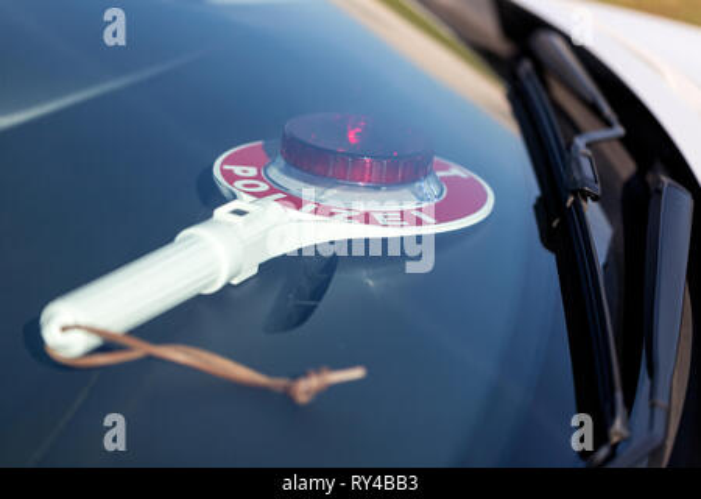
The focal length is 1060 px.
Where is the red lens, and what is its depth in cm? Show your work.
Position in the image: (355, 148)
Opposite edges: (282, 139), (432, 159)
Apparent size = √((432 − 282)² + (159 − 139)²) = 151 px
Actual size ≈ 8.8 cm
Distance = focal length × actual size / apparent size = 1060 × 8.8 / 151 = 61.8 cm
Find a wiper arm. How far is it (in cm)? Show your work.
Position in the image: (577, 230)
Opposite edges: (527, 61), (620, 438)
Apparent size = √((620 − 527)² + (438 − 61)²) = 388 px
Actual size ≈ 23.9 cm
Distance = focal length × actual size / apparent size = 1060 × 23.9 / 388 = 65.3 cm
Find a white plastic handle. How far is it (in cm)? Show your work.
Position in the image: (165, 276)
Opposite edges: (44, 339), (284, 214)
Apparent size = √((284 − 44)² + (339 − 214)²) = 271 px
Actual size ≈ 12.9 cm
Distance = focal length × actual size / apparent size = 1060 × 12.9 / 271 = 50.5 cm
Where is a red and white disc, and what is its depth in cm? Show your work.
Position in the image: (432, 215)
Opposite edges: (214, 175), (491, 209)
Apparent size = √((491 − 214)² + (209 − 175)²) = 279 px
Actual size ≈ 16.7 cm
Distance = focal length × actual size / apparent size = 1060 × 16.7 / 279 = 63.4 cm
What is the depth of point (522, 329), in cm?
57.5
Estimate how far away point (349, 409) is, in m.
0.511
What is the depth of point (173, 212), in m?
0.596
